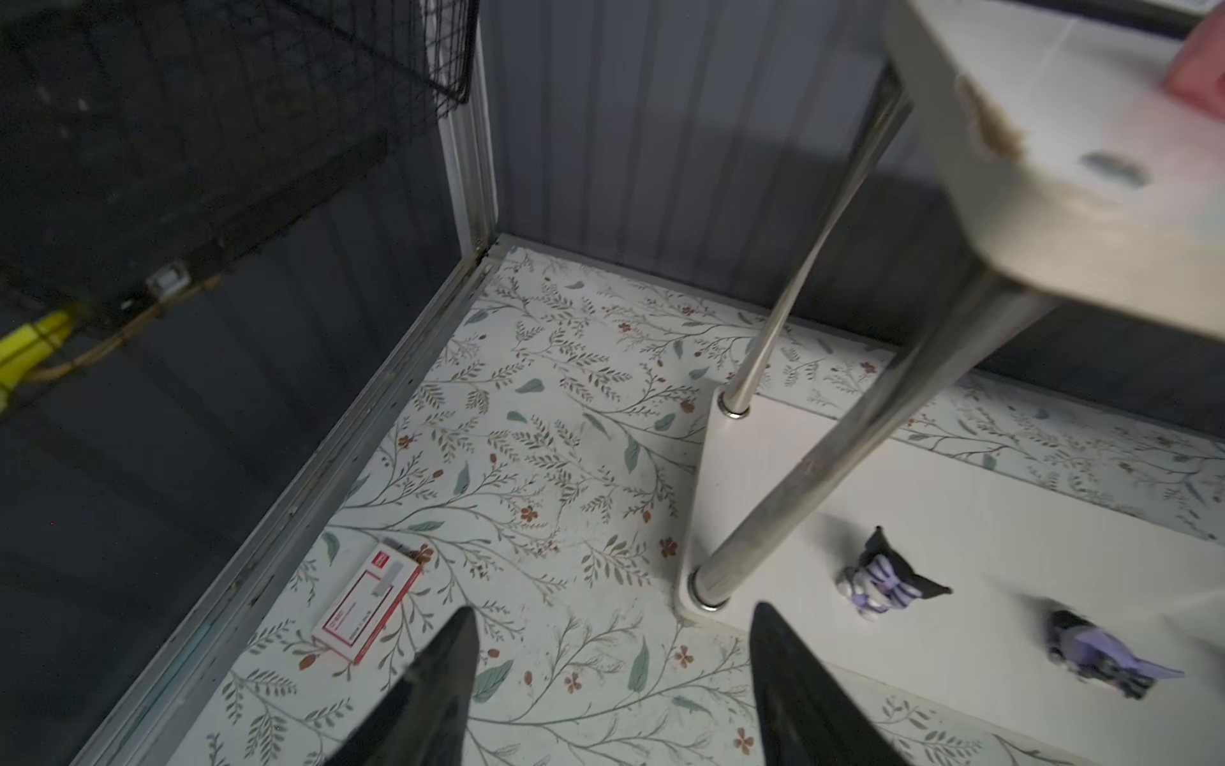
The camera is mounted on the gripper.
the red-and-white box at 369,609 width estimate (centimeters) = 4
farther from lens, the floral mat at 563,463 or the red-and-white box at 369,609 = floral mat
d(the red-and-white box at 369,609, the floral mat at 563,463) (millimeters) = 186
